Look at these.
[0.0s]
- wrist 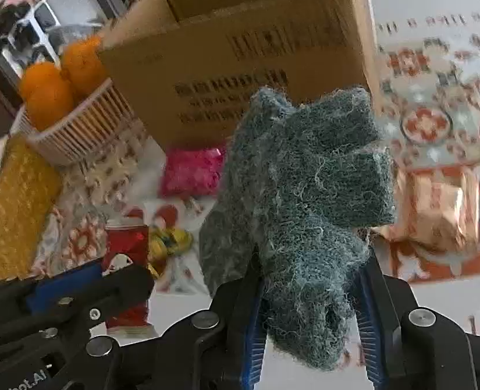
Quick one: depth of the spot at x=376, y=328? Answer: 7.5 centimeters.
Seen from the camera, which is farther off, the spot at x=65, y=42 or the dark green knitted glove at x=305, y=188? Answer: The spot at x=65, y=42.
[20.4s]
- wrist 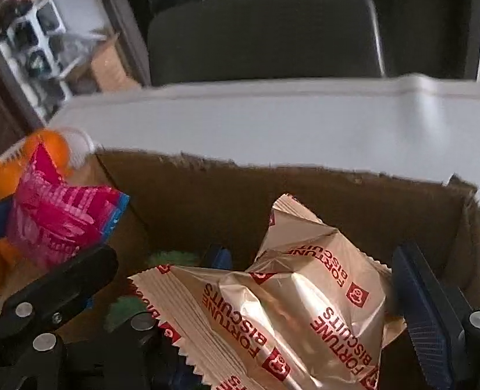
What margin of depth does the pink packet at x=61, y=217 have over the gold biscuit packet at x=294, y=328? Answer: 4.9 centimeters.
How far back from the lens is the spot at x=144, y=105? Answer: 55.6 centimeters.
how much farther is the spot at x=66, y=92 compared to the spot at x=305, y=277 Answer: 154.0 centimeters.
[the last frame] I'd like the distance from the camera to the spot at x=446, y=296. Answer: 8.4 centimeters.
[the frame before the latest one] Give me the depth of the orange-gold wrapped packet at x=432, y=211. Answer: 21.6 centimeters.
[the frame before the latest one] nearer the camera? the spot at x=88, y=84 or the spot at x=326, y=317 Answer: The spot at x=326, y=317.
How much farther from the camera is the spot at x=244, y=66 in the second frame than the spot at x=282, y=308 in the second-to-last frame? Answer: 41.8 centimeters.
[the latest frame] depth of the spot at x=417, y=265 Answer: 9.6 centimeters.
